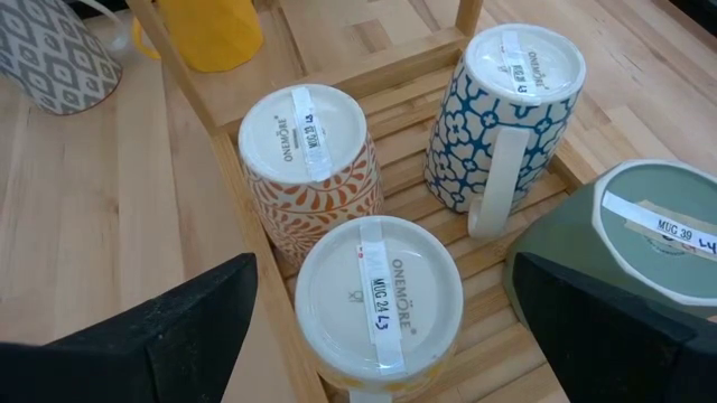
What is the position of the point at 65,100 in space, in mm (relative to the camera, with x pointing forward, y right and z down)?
(329, -268, -95)

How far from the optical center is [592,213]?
0.526 ft

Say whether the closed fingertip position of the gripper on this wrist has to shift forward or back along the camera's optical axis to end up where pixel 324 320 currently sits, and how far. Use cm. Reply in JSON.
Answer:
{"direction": "forward", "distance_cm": 2.4}

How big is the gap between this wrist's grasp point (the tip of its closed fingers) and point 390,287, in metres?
0.03

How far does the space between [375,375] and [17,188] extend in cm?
35.5

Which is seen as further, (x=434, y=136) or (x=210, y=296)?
(x=434, y=136)

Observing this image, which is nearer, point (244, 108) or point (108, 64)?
point (244, 108)

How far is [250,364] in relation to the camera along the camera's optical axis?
22.8 cm

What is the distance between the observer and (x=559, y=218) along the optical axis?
184mm

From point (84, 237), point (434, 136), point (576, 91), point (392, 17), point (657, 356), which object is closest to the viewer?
point (657, 356)

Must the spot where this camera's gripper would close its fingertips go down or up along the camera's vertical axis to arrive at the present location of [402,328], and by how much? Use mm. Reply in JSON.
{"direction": "down", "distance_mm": 27}

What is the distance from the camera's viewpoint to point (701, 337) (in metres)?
0.06

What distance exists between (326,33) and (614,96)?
28.1 cm

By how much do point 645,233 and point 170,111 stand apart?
36.6 cm

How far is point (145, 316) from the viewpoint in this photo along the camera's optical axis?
67 millimetres

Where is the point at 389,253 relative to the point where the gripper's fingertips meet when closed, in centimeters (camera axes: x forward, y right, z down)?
(3.7, 0.3, 0.2)

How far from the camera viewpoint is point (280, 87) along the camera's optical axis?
1.126 feet

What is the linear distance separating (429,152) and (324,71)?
0.499ft

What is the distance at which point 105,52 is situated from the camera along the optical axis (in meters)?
0.35

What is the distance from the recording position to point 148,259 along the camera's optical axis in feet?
0.88

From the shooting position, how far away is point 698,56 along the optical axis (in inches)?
13.26

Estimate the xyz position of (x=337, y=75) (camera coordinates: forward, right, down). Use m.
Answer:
(0.312, -0.016, -0.111)

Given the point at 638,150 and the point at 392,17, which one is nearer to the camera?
the point at 638,150

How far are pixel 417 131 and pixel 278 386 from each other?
8.65 inches

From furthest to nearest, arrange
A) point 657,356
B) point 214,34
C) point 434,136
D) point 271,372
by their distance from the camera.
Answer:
point 214,34, point 434,136, point 271,372, point 657,356

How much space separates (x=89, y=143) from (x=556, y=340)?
0.39 metres

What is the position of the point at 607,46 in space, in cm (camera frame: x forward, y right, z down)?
(35.0, 24.7, -15.4)
